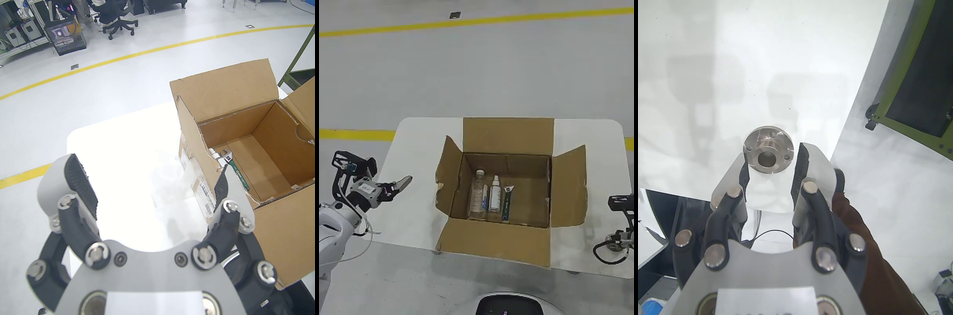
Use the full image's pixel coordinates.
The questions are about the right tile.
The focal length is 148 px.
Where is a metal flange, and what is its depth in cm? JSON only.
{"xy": [769, 150], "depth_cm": 14.7}
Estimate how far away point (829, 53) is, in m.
0.117
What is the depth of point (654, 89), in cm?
14.2
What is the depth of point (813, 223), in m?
0.070
